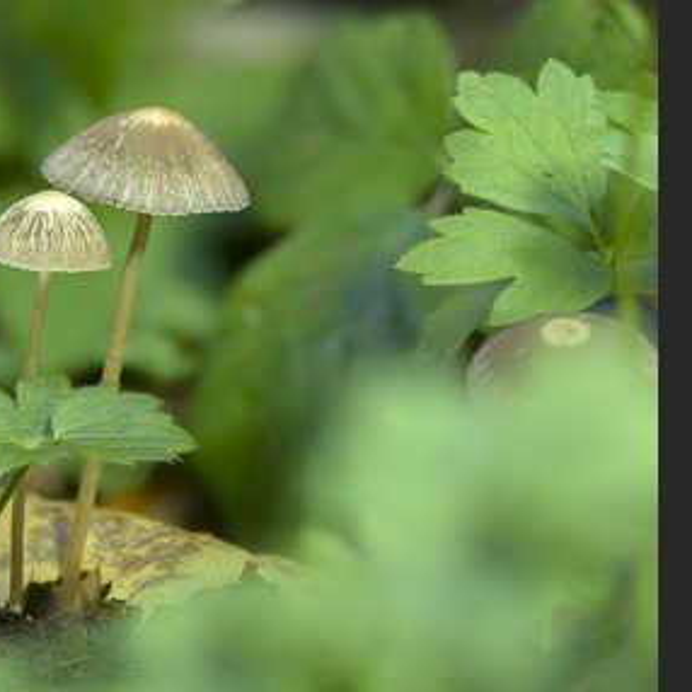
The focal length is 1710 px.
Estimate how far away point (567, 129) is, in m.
0.315
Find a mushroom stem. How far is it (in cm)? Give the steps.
Location: (110, 378)
Edges: (66, 606), (143, 214)
Apparent size = √((143 − 66)² + (606 − 214)²) = 399 px
True size ≈ 7.9 cm
Depth = focal length × true size / apparent size = 1710 × 7.9 / 399 = 33.9 cm
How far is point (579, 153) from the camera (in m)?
0.313
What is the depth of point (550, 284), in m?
0.304
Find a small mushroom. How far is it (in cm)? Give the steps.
Location: (148, 189)
Edges: (66, 601), (158, 107)
Apparent size = √((158 − 66)² + (601 − 107)²) = 502 px
True size ≈ 9.1 cm
Depth = focal length × true size / apparent size = 1710 × 9.1 / 502 = 31.0 cm
